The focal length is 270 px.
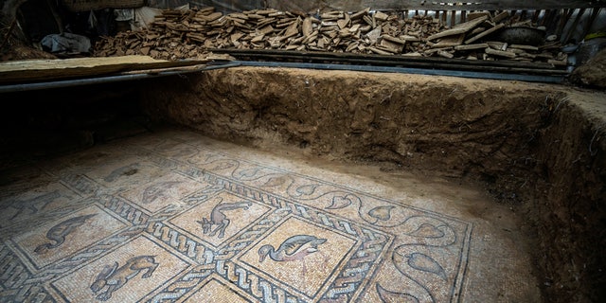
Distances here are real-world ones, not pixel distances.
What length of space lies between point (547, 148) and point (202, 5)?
6658mm

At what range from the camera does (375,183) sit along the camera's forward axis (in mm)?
2748

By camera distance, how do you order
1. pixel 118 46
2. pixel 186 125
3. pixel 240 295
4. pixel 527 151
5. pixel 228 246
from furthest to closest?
pixel 118 46 > pixel 186 125 > pixel 527 151 > pixel 228 246 > pixel 240 295

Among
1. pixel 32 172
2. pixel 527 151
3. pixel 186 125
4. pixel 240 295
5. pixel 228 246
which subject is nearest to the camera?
pixel 240 295

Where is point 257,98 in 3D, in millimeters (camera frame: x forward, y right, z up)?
(3590, -600, 699)

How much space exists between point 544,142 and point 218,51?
4.36 meters

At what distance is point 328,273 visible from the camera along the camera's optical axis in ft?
5.66

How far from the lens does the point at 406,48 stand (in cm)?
361

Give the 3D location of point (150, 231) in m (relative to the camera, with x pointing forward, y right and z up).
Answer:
(2.14, -1.19, -0.62)

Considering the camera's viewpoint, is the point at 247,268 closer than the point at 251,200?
Yes

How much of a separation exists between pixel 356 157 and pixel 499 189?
4.54 feet

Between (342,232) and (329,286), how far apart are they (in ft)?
1.62

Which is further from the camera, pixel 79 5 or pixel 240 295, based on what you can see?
pixel 79 5

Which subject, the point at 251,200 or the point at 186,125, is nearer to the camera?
the point at 251,200

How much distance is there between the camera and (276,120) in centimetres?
364

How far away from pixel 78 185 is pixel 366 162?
3.09m

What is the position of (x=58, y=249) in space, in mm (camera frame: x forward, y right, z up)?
(1967, -1752, -701)

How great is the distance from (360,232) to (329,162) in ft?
4.19

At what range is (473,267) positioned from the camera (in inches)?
67.9

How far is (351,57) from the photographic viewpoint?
135 inches

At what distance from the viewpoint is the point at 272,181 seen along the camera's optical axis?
2848 mm

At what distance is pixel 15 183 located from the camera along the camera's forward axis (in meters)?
2.94

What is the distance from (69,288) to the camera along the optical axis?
1652 millimetres
